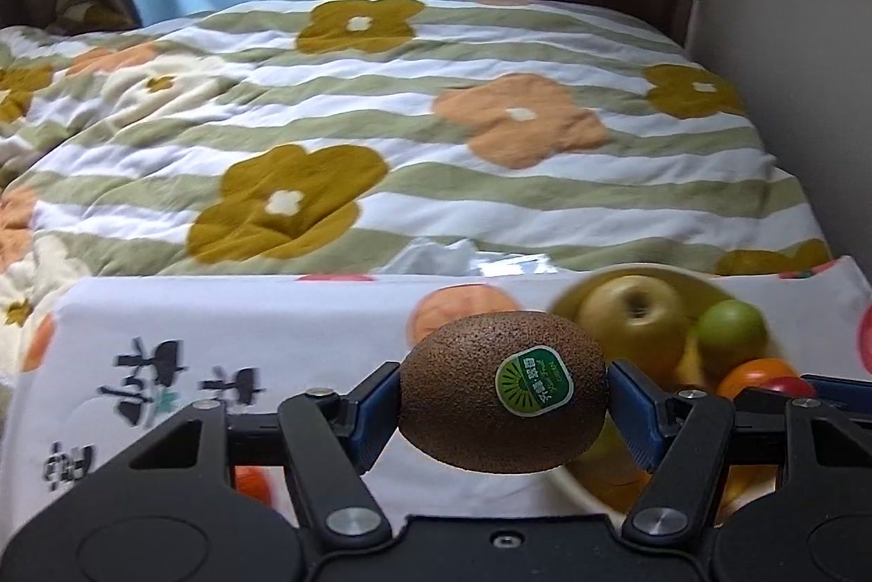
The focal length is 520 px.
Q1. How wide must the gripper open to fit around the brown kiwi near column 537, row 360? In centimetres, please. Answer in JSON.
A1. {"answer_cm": 5.4}

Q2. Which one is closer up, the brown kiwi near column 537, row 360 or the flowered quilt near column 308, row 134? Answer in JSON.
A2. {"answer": "brown kiwi"}

